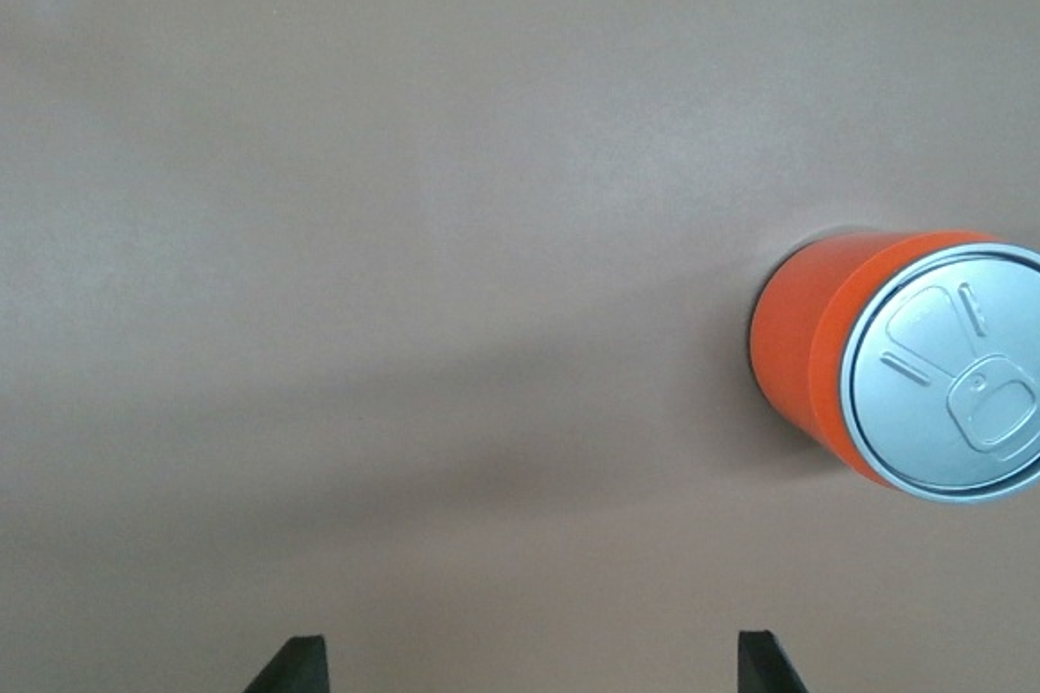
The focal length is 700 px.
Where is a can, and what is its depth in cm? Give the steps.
Position in the image: (938, 355)
Edge pixels: (885, 482), (969, 231)
Size in pixels = sqrt((969 - 885)^2 + (482 - 231)^2) = 265 px
Actual size: about 16.3 cm
Distance from the camera = focal length * actual size / size in pixels = 700 * 16.3 / 265 = 43.1 cm
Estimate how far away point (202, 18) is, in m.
0.57
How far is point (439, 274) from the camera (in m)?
0.61
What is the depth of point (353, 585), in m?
0.68
